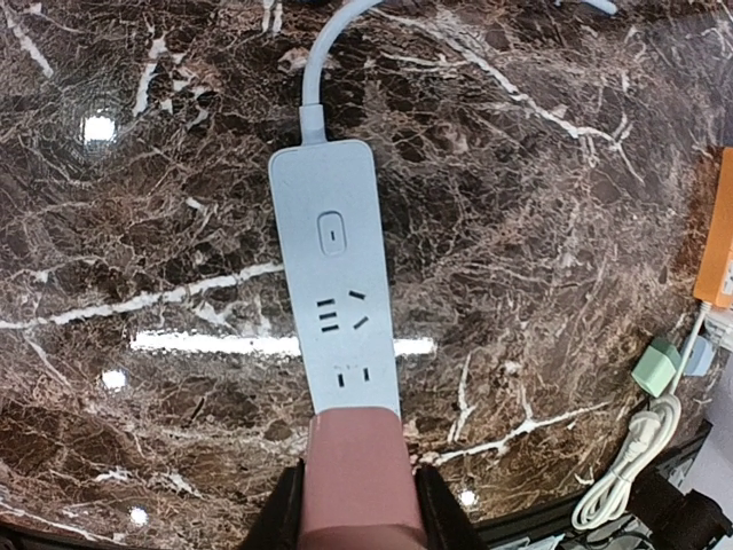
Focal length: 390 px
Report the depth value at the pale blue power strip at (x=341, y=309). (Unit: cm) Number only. 17.5
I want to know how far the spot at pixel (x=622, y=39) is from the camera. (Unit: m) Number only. 0.199
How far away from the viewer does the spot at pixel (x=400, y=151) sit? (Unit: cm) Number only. 18.8
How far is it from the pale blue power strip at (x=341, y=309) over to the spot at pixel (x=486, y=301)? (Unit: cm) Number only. 9.9
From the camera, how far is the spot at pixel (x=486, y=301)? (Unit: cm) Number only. 22.7
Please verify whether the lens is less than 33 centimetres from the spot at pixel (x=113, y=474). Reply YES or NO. YES.
